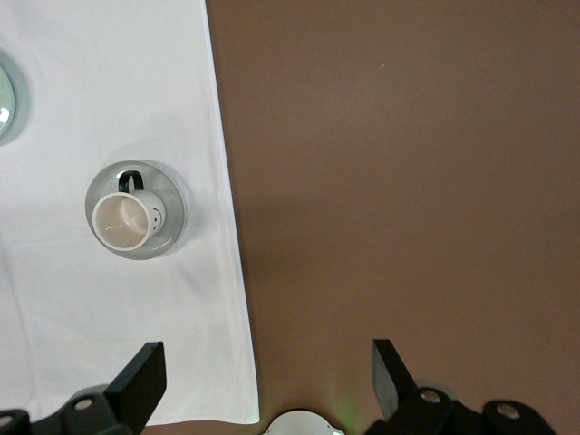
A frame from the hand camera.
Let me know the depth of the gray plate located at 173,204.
Roughly 64 cm
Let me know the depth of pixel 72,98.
Roughly 61 cm
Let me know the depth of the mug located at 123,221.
Roughly 63 cm
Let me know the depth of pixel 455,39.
Roughly 57 cm
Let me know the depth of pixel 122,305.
Roughly 69 cm
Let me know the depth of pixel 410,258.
Roughly 65 cm
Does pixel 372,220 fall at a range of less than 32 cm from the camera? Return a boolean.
False
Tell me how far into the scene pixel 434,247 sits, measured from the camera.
Roughly 64 cm
